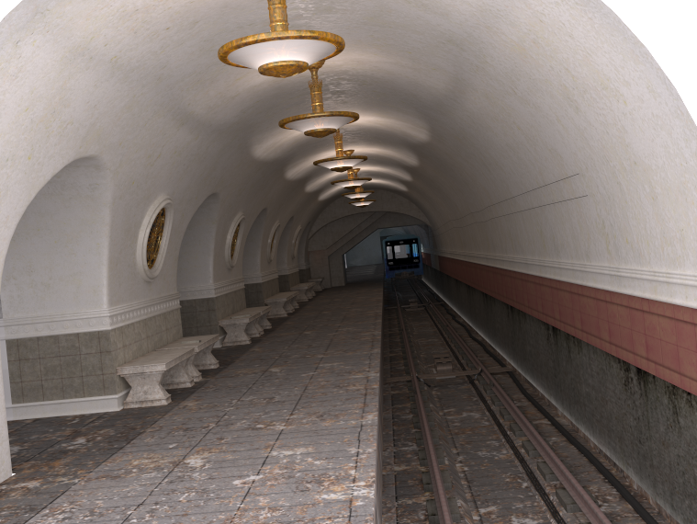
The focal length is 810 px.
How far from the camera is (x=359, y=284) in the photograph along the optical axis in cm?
3611

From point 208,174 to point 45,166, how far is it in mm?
5726

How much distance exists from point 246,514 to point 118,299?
5433 mm

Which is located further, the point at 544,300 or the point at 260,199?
the point at 260,199

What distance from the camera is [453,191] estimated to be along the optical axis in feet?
63.8

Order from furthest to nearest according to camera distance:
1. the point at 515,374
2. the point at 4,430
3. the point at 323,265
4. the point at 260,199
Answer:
the point at 323,265 > the point at 260,199 > the point at 515,374 > the point at 4,430

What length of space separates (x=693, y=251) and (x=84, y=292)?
270 inches

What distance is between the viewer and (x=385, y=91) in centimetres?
1191

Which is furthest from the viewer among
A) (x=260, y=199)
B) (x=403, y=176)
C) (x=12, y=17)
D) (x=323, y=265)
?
(x=323, y=265)

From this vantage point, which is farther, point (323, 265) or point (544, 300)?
point (323, 265)

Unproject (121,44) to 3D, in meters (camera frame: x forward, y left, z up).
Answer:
(6.93, 1.94, 1.86)

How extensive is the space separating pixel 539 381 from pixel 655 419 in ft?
19.7

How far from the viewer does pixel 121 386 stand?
995 cm

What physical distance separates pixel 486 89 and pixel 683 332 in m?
3.89

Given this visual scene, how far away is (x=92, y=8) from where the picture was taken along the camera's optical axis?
603 centimetres

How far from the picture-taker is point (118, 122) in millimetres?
8266

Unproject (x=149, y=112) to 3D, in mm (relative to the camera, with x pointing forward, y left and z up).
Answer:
(8797, 2164, 1620)

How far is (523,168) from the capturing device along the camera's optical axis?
10679 millimetres

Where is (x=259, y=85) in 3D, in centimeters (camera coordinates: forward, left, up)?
(1055, 116, 230)

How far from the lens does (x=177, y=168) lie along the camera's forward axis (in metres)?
11.2

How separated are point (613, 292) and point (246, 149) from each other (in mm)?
7539

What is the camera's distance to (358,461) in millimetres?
6352

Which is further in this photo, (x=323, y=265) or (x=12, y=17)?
(x=323, y=265)
